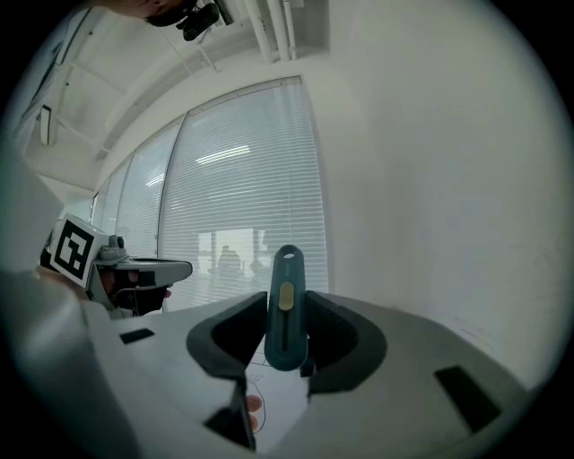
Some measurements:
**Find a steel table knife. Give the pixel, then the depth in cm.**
I don't see any steel table knife in this image.

